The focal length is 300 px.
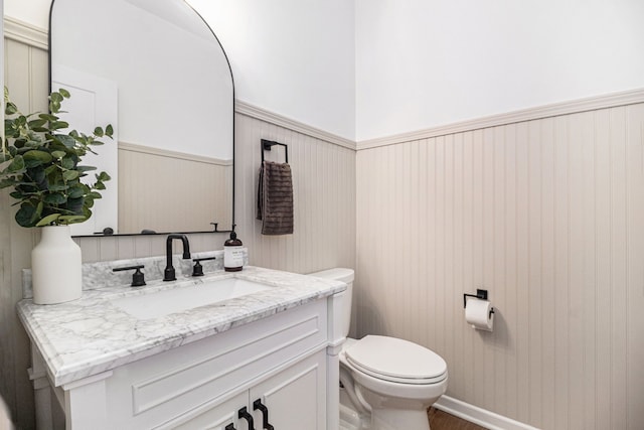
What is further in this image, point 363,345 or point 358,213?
point 358,213

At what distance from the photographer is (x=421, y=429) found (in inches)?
55.0

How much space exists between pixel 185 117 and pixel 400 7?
1.63 metres

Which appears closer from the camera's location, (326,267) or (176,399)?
(176,399)

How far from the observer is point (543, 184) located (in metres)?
1.53

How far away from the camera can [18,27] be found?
892mm

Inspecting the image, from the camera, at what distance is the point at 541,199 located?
60.2 inches

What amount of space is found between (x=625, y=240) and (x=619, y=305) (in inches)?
11.7

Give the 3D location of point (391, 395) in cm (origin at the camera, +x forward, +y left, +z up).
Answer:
(132, -31, -79)

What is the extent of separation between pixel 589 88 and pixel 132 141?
6.60 feet

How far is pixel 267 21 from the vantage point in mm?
1592

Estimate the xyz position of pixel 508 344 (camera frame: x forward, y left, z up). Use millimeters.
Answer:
(1610, -998, -694)

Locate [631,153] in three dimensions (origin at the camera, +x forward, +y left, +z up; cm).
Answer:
(134, -138, 27)

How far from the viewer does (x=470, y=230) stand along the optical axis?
1.74 meters

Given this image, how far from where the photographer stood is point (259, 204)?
151 centimetres

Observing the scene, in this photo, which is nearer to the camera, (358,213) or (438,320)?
(438,320)

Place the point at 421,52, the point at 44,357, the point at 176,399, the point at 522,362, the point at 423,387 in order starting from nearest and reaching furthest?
the point at 44,357
the point at 176,399
the point at 423,387
the point at 522,362
the point at 421,52

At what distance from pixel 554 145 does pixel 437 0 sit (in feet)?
3.69

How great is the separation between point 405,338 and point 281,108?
163cm

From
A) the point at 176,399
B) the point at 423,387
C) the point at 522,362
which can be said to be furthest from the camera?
the point at 522,362

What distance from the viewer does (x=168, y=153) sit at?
1.21 m

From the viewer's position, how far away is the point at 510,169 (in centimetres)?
162

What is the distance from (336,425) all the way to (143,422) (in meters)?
0.73
